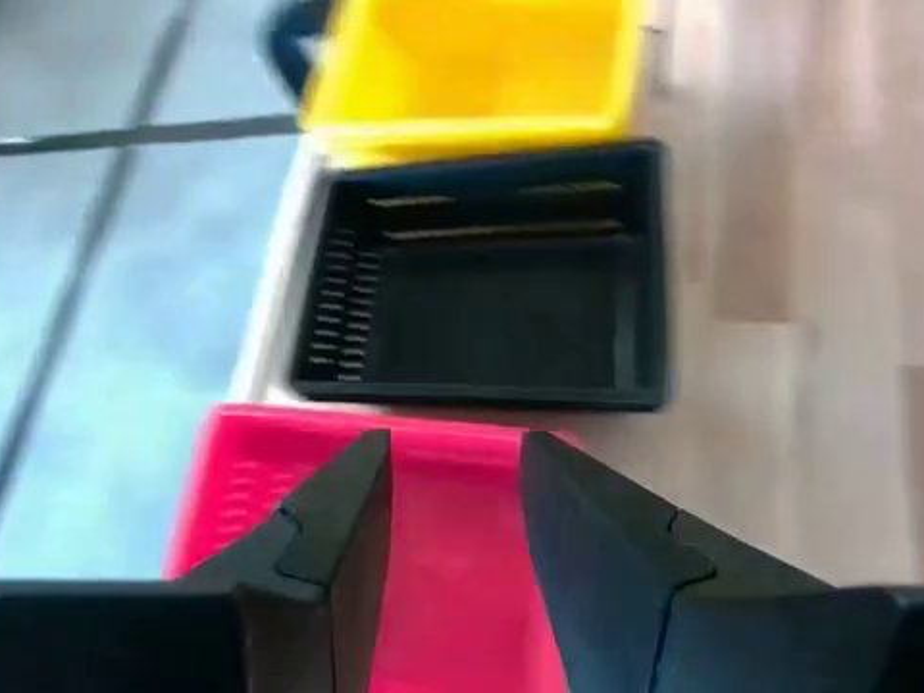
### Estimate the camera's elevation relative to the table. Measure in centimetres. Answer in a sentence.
The camera is 33.4 centimeters above the table.

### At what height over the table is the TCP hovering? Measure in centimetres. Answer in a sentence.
The tool tip's height over the table is 22.7 centimeters.

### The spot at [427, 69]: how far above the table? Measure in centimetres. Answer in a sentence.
Measured up from the table, the spot at [427, 69] is at 5.2 centimeters.

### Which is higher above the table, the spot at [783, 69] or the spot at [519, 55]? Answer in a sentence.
Of the spot at [783, 69] and the spot at [519, 55], the spot at [519, 55] is higher.

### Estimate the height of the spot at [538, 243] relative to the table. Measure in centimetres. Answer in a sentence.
The spot at [538, 243] is 1.7 centimeters above the table.

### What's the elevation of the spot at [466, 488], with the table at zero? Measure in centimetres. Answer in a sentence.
Relative to the table, the height of the spot at [466, 488] is 3.2 centimeters.

